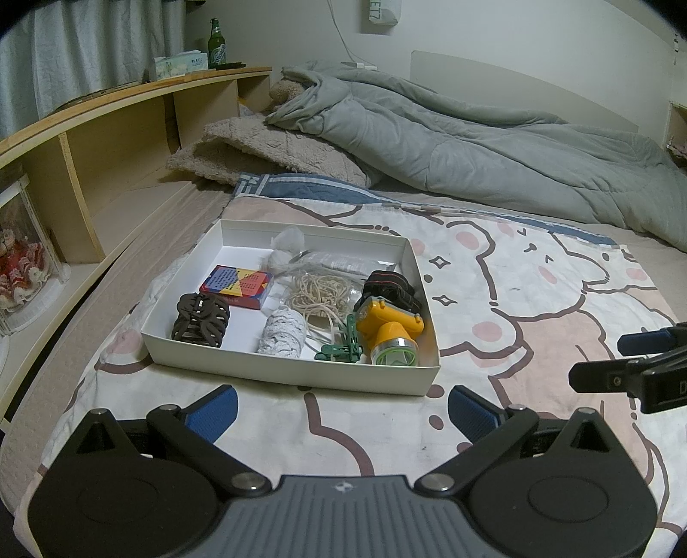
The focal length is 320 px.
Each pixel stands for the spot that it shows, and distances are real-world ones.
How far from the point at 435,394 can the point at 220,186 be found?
2.343 feet

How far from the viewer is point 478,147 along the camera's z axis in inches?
30.06

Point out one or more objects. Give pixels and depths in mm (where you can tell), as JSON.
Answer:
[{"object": "white shallow box", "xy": [296, 369], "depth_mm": 310}, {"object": "white lace roll", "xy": [281, 333]}, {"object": "grey duvet", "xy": [472, 142], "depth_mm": 775}, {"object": "boxed doll", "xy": [22, 266]}, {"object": "yellow headlamp", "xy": [389, 333], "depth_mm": 342}, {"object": "green clip", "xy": [341, 348], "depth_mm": 355}]

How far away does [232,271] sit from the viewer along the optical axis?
0.439m

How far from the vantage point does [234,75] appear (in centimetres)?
76.5

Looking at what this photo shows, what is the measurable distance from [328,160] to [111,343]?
1.950 ft

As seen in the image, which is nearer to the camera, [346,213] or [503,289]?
[503,289]

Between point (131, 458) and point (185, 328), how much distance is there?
29.3cm

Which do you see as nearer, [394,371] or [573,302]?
[394,371]

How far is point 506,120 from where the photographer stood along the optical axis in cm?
89.6

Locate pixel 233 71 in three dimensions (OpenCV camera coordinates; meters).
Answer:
(-0.347, -0.768, 0.755)

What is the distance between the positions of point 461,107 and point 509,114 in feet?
0.695

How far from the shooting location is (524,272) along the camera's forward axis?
516mm

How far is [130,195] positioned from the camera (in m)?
0.693

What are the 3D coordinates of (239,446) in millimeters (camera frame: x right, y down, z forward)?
(-97, 125, 273)

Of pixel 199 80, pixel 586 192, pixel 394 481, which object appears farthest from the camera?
pixel 586 192

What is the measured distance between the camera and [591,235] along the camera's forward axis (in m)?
0.654

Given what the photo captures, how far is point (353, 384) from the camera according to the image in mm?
325
